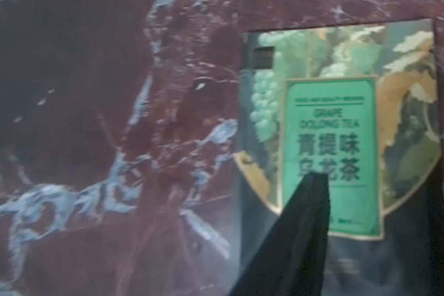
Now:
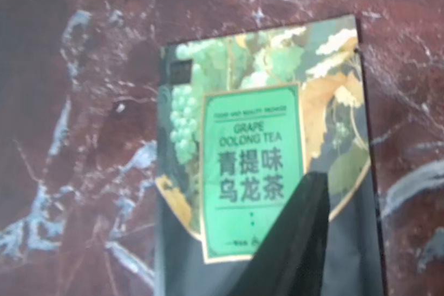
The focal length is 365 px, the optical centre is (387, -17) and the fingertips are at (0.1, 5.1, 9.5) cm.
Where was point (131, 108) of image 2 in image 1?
[211, 87]
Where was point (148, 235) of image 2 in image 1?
[222, 206]
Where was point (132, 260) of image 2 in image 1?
[205, 228]
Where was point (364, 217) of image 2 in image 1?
[432, 204]
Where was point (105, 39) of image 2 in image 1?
[189, 22]
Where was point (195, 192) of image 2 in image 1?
[274, 168]
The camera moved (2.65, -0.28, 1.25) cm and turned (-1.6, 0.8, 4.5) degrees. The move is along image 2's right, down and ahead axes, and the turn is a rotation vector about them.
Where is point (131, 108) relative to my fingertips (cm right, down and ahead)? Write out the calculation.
Same point in image 1: (211, 87)
Lens distortion: small
Without the rotation = (211, 87) rotated by (1.6, -0.8, -4.5) degrees = (214, 90)
Parallax in x = 214 - 131 = 83 px
Pixels from centre = 214 - 387 = -173 px
Depth = (focal length · move right - pixels from centre · move ahead) / parallax = (365 · 2.65 - (-173) · 1.25) / 83 = (967.25 - (-216.25)) / 83 = 1183.5 / 83 = 14.3 cm
Right of the camera ≈ -10.1 cm
Down from the camera ≈ 4.6 cm
Offset = (right, down, depth) - fingertips = (-10.1, 4.6, 14.3) - (0.1, 5.1, 9.5) = (-10.2, -0.5, 4.8) cm
Would closing now pinch that exact spot? no
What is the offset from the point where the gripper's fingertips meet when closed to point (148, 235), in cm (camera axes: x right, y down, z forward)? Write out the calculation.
Same point in image 1: (222, 206)
Lens distortion: small
Without the rotation = (222, 206) rotated by (1.6, -0.8, -4.5) degrees = (236, 206)
Parallax in x = 236 - 148 = 88 px
Pixels from centre = 236 - 387 = -151 px
Depth = (focal length · move right - pixels from centre · move ahead) / parallax = (365 · 2.65 - (-151) · 1.25) / 88 = (967.25 - (-188.75)) / 88 = 1156 / 88 = 13.1 cm
Right of the camera ≈ -8.6 cm
Down from the camera ≈ 8.5 cm
Offset = (right, down, depth) - fingertips = (-8.6, 8.5, 13.1) - (0.1, 5.1, 9.5) = (-8.7, 3.4, 3.6) cm
Would closing now pinch that exact spot? no
